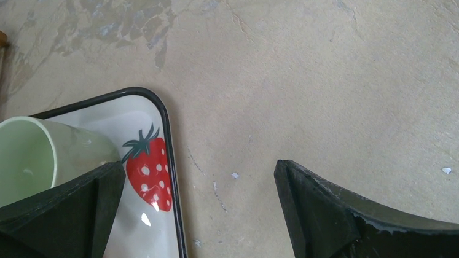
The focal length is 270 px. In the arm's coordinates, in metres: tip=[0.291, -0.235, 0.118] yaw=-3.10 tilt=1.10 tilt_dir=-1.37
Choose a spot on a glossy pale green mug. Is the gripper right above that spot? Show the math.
Glossy pale green mug: pixel (35, 153)
Where the gripper would land: (238, 175)
Error right in the image: about -0.181 m
Error up in the image: about 0.020 m
Image right, in the arm's axes = (cos(yaw), sin(yaw)) = (cos(-3.10), sin(-3.10)) = (-0.999, -0.042)
Image up, in the arm's axes = (-sin(yaw), cos(yaw)) = (0.042, -0.999)
Move = error right * image right + error up * image up = -0.181 * (-0.999, -0.042) + 0.020 * (0.042, -0.999) = (0.182, -0.012) m
Target = tip + move = (0.291, -0.235) + (0.182, -0.012) = (0.473, -0.247) m
Length of the move = sqrt(0.182^2 + (-0.012)^2) = 0.182 m
Lined up (within 0.02 m)? 0.182 >= 0.02, so no
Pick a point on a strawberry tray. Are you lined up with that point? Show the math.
Strawberry tray: pixel (124, 113)
Where the gripper would land: (238, 175)
Error right in the image: about -0.119 m
Error up in the image: about 0.065 m
Image right, in the arm's axes = (cos(yaw), sin(yaw)) = (cos(-3.10), sin(-3.10)) = (-0.999, -0.042)
Image up, in the arm's axes = (-sin(yaw), cos(yaw)) = (0.042, -0.999)
Move = error right * image right + error up * image up = -0.119 * (-0.999, -0.042) + 0.065 * (0.042, -0.999) = (0.122, -0.060) m
Target = tip + move = (0.291, -0.235) + (0.122, -0.060) = (0.413, -0.295) m
Length of the move = sqrt(0.122^2 + (-0.060)^2) = 0.136 m
Lined up (within 0.02 m)? 0.136 >= 0.02, so no
